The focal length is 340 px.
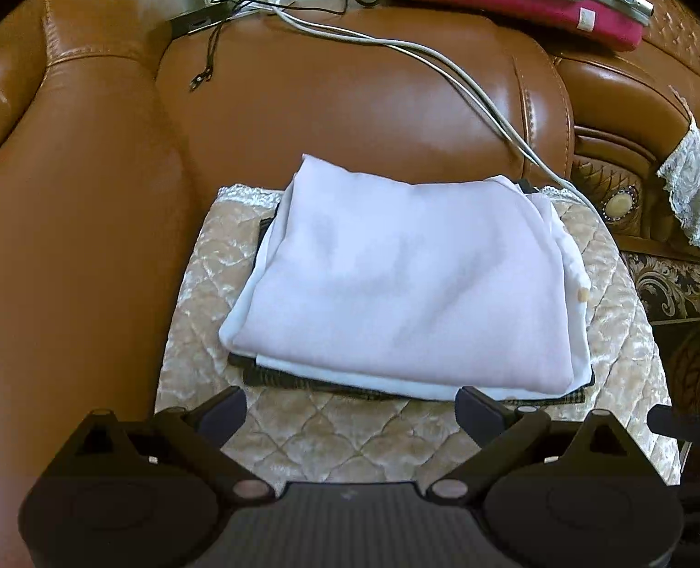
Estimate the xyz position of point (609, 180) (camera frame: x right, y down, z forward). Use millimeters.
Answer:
(575, -245, 566)

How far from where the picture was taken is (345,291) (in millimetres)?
241

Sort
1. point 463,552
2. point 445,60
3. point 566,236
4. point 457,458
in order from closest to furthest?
point 463,552 → point 457,458 → point 566,236 → point 445,60

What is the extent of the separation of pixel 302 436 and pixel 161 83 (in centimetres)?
48.5

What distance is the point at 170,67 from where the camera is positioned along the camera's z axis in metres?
0.372

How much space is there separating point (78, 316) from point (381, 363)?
0.238 metres

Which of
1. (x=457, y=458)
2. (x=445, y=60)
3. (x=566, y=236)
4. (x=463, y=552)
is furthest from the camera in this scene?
(x=445, y=60)

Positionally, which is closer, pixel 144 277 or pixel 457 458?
pixel 457 458

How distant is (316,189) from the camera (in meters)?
0.281

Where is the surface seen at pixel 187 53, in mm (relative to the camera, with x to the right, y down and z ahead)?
(-241, -349, 375)

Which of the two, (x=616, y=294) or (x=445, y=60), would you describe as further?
(x=445, y=60)

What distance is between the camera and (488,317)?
0.716ft

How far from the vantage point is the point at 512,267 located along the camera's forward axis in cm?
23.7

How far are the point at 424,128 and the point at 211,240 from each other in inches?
10.63

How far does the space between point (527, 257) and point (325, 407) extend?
197 mm

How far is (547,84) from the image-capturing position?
13.90 inches

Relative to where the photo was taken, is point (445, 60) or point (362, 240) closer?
point (362, 240)

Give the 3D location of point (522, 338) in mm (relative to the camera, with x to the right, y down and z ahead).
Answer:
(120, 37, 211)

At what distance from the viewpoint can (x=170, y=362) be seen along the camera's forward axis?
26.2 centimetres

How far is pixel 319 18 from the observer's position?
36.8cm

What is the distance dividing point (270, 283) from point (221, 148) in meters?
0.243

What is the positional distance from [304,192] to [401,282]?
11.2cm

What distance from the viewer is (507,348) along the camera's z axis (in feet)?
0.685
